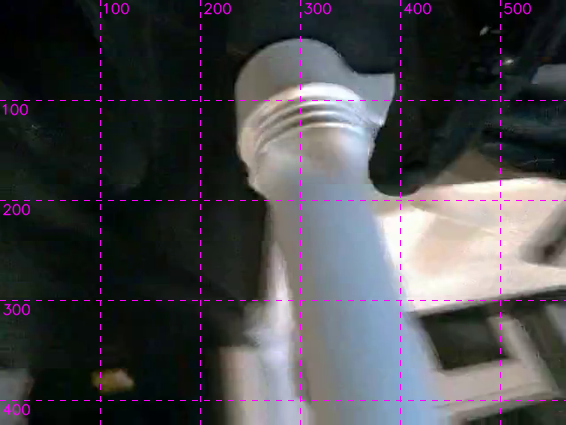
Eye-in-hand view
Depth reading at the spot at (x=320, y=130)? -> 0.137 m
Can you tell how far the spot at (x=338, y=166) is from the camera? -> 0.134 m
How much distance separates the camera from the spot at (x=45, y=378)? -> 0.455 m
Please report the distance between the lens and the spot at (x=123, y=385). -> 0.491 m
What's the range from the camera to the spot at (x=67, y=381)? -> 0.465 m
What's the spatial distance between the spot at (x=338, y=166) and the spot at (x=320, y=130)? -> 0.016 m
